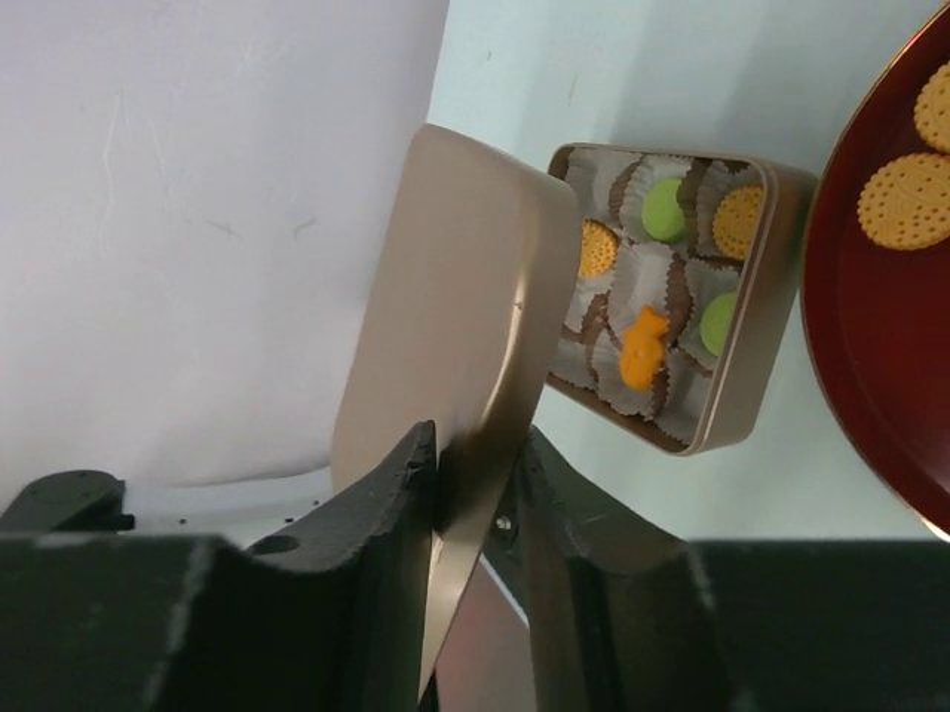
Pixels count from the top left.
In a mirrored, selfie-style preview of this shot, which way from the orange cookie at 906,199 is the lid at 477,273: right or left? right
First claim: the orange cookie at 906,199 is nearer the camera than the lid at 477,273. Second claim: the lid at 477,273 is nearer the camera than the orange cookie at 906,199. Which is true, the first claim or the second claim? the second claim
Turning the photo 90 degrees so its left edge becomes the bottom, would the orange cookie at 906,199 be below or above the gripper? above
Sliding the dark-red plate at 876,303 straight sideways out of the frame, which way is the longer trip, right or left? left
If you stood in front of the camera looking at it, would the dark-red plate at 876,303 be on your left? yes
